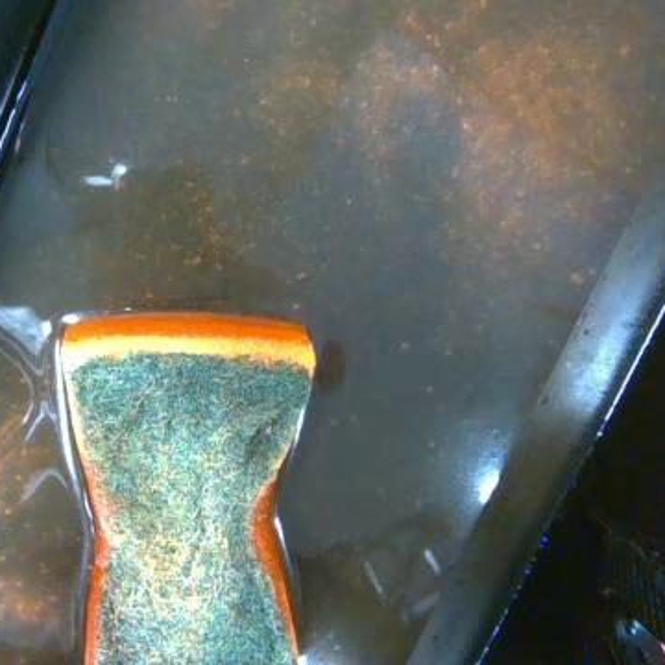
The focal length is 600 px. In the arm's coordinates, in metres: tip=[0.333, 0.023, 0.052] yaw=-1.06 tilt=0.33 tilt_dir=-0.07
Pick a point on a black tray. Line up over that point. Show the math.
Black tray: at (422, 174)
Spot straight below the gripper: (237, 461)
Error right in the picture ≈ 0.049 m
Error up in the picture ≈ 0.063 m
Picture right, in the arm's axes = (cos(yaw), sin(yaw)) = (cos(-1.06), sin(-1.06)) = (0.489, -0.872)
Picture up, in the arm's axes = (-sin(yaw), cos(yaw)) = (0.872, 0.489)
Move = error right × picture right + error up × picture up = 0.049 × (0.489, -0.872) + 0.063 × (0.872, 0.489) = (0.079, -0.012) m
Goal = tip + move = (0.333, 0.023) + (0.079, -0.012) = (0.412, 0.011) m
Length of the move = √(0.079² + (-0.012)²) = 0.080 m
Lined up before moving (within 0.02 m)? 0.080 ≥ 0.02, so no
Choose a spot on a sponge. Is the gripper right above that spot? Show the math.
Sponge: at (187, 381)
Spot straight below the gripper: (237, 461)
Error right in the picture ≈ -0.010 m
Error up in the picture ≈ 0.018 m
Picture right, in the arm's axes = (cos(yaw), sin(yaw)) = (cos(-1.06), sin(-1.06)) = (0.489, -0.872)
Picture up, in the arm's axes = (-sin(yaw), cos(yaw)) = (0.872, 0.489)
Move = error right × picture right + error up × picture up = -0.010 × (0.489, -0.872) + 0.018 × (0.872, 0.489) = (0.011, 0.018) m
Goal = tip + move = (0.333, 0.023) + (0.011, 0.018) = (0.344, 0.041) m
Length of the move = √(0.011² + 0.018²) = 0.021 m
Lined up (within 0.02 m)? 0.021 ≥ 0.02, so no
